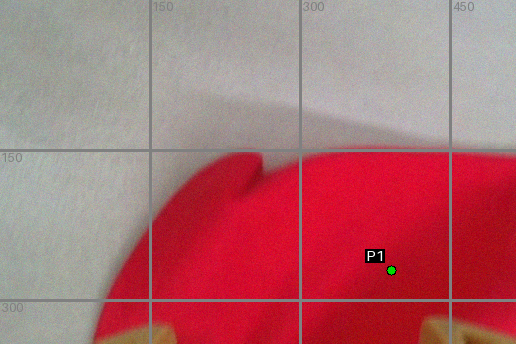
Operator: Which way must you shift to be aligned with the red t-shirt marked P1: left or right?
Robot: Right
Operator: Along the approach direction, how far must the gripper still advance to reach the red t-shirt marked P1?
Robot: 6.7cm
